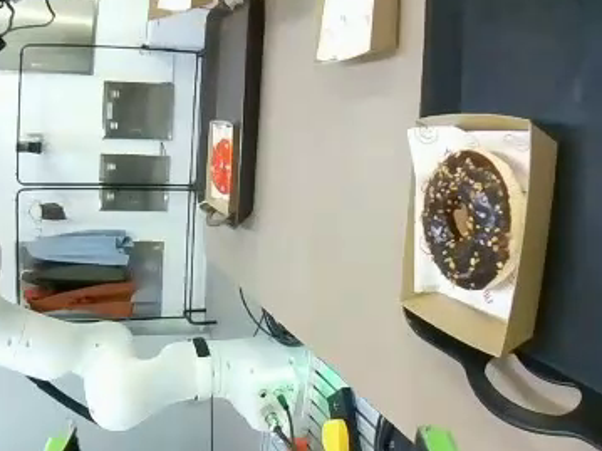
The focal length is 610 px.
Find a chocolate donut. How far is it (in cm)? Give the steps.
Pixel: (473, 196)
Edges: (472, 151), (472, 289)
Span in pixels = 289 - 151 = 138 px
Physical span ≈ 8.9 cm
Distance from the camera = focal length × physical span / span in pixels = 610 × 8.9 / 138 = 39.3 cm
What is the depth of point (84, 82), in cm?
402.6
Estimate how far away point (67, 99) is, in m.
4.03
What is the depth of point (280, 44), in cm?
78.9
